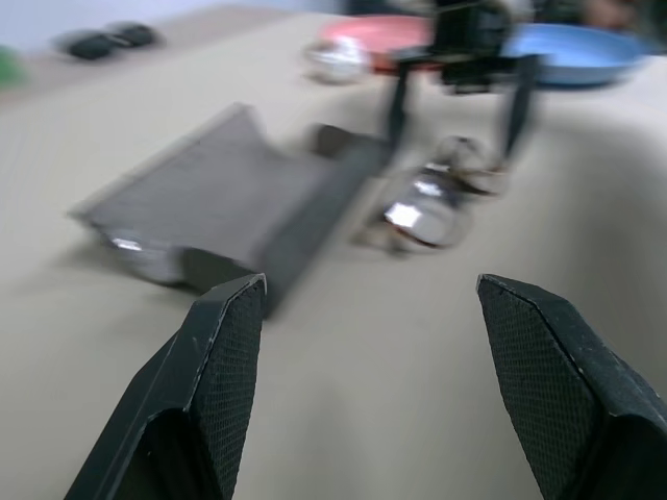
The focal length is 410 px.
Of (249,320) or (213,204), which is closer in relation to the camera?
(249,320)

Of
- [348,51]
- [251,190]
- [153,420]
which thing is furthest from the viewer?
[348,51]

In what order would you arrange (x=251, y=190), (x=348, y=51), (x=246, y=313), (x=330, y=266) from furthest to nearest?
1. (x=348, y=51)
2. (x=251, y=190)
3. (x=330, y=266)
4. (x=246, y=313)

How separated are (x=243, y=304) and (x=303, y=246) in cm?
12.5

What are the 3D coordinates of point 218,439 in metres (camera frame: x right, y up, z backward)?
(-0.019, -0.031, -0.067)

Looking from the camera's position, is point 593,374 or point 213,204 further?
point 213,204

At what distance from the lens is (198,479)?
0.063 metres

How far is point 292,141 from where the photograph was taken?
1.119ft

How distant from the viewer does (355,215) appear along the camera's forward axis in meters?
0.261

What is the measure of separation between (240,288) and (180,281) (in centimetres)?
13.7

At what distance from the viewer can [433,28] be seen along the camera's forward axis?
0.288 metres

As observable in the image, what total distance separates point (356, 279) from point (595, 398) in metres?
0.159

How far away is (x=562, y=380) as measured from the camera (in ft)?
0.217

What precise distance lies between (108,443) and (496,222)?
24.1 centimetres

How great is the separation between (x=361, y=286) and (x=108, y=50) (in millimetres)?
562

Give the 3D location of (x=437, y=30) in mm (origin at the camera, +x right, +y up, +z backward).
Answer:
(72, 154, -286)

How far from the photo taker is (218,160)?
28.2 cm

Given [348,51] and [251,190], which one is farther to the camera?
[348,51]

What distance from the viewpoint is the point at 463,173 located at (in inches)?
11.58

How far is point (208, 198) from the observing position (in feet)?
0.883

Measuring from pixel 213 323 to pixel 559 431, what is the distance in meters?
0.060

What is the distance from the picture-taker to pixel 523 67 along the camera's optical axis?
267mm

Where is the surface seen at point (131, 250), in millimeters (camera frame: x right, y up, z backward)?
(-108, 1, -222)
